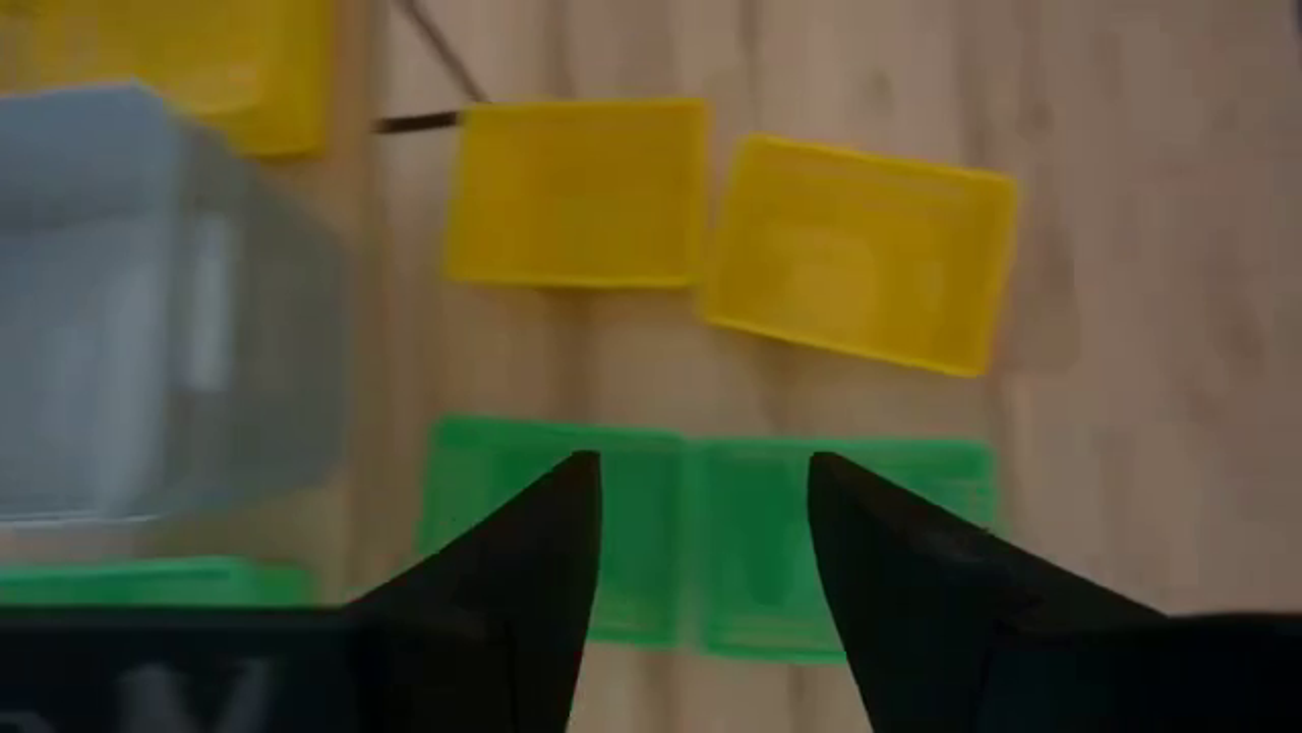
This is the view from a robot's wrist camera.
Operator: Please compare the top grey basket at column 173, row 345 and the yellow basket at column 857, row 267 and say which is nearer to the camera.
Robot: top grey basket
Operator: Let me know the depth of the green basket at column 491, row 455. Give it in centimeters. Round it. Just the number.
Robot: 40
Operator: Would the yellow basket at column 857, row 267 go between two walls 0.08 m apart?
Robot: nope
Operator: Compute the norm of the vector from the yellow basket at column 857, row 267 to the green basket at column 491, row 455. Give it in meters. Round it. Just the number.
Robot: 0.25
